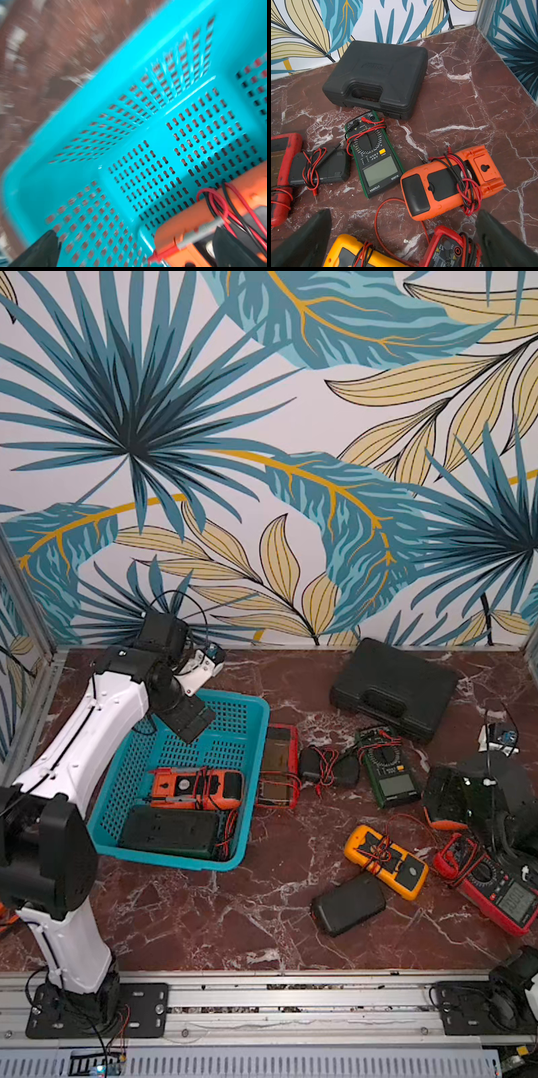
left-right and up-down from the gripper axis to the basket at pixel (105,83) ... Left by 2.1 centimetres / up by 7.3 centimetres.
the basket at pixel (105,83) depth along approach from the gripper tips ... 5.2 centimetres.
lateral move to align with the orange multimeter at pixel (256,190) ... Right by 11.0 centimetres.
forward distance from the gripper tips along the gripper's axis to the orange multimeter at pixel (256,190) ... 5.3 centimetres.
